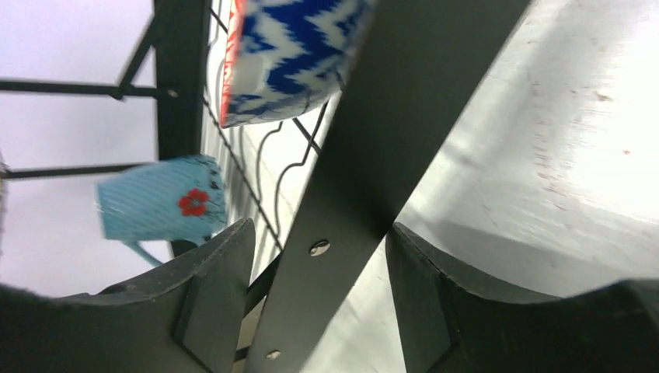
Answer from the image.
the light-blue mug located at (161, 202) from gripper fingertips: 21 centimetres
